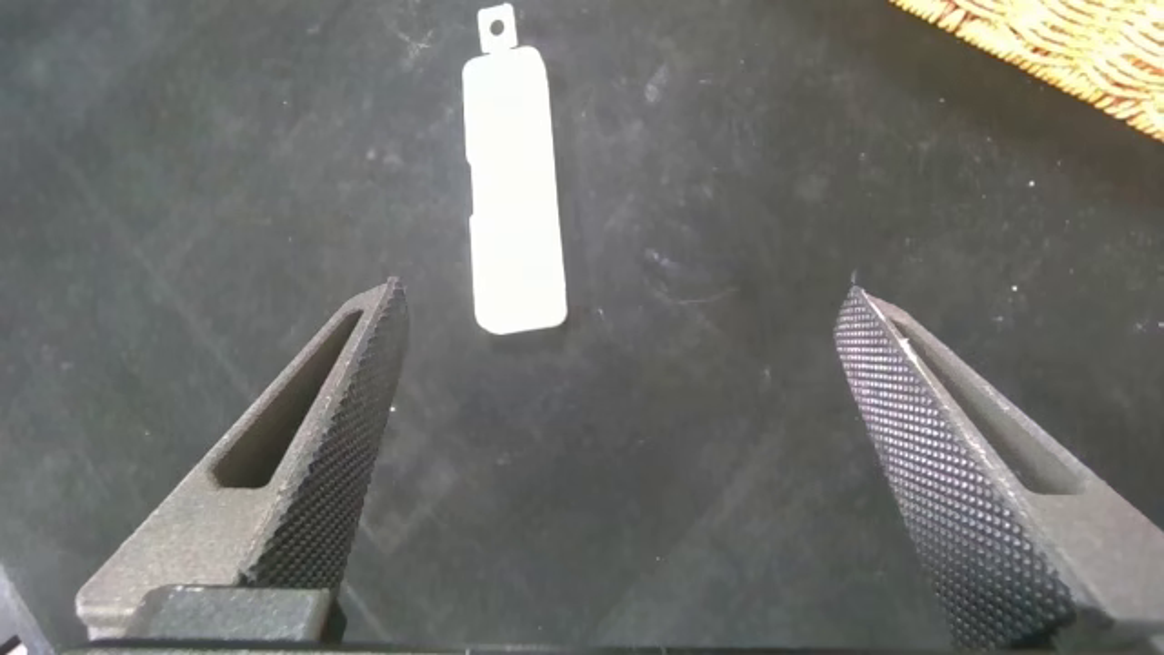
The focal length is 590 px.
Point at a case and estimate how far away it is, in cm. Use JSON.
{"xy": [510, 191], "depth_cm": 25.5}
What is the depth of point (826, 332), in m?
0.223
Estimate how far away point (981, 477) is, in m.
0.079
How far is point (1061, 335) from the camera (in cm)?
20.6
